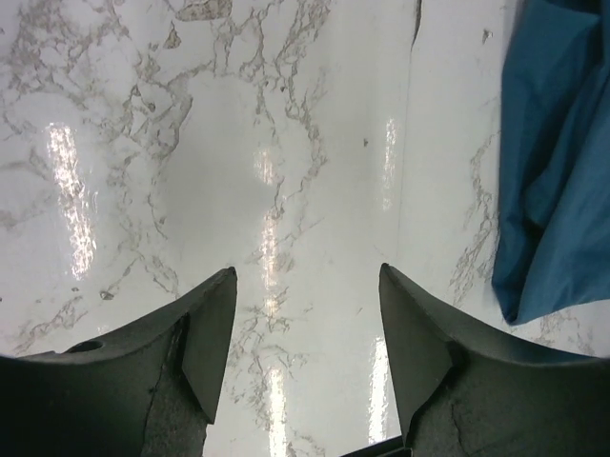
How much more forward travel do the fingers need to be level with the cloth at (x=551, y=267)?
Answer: 2.7 in more.
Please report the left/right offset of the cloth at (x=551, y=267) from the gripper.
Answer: Approximately 6.9 in right.
